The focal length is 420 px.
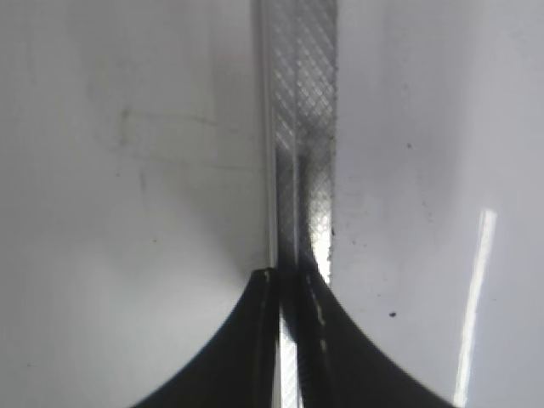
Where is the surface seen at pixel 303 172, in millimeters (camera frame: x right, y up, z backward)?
(8, 5, -113)

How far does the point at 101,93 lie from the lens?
0.111m

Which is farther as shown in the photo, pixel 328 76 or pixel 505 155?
pixel 505 155

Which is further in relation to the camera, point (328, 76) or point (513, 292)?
point (513, 292)

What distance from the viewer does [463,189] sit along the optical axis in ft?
0.444

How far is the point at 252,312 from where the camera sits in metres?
0.092

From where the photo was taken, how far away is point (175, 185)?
12.3cm

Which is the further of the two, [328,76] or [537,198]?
[537,198]

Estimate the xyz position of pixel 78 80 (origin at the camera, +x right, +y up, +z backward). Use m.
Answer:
(-0.050, 0.029, -0.110)

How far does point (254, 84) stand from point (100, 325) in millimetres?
89

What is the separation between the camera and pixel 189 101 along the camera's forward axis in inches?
4.33

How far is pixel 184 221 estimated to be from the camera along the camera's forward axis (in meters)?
0.126

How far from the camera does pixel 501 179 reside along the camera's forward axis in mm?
136

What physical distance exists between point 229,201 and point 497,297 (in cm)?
10.5

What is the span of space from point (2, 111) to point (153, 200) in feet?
0.145

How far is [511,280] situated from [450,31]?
9.0 centimetres

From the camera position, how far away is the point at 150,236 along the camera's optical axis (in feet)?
0.414

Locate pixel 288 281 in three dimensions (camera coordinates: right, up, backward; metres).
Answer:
(0.004, -0.024, -0.107)

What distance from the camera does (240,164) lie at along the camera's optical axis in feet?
0.375

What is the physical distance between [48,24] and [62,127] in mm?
26

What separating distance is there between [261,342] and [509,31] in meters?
0.110
